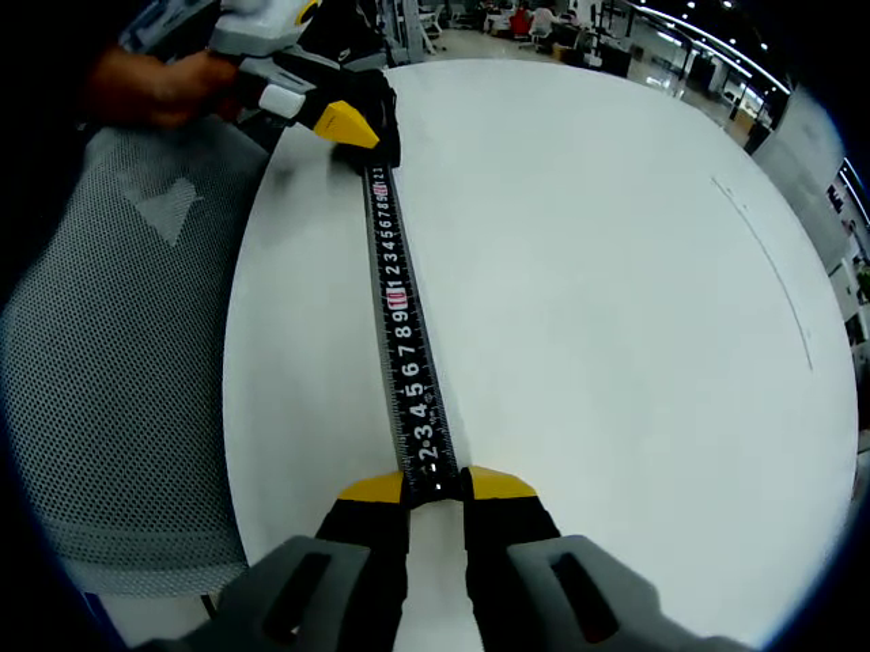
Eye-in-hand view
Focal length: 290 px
[INFO] the black tape measure at <422, 431> width, estimated: 2 centimeters
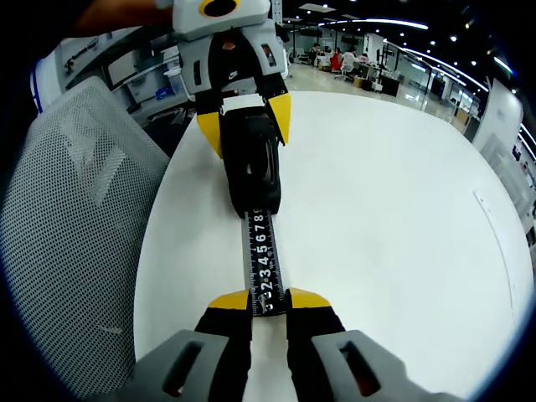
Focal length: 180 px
[INFO] the tape measure at <266, 289> width, estimated: 2 centimeters
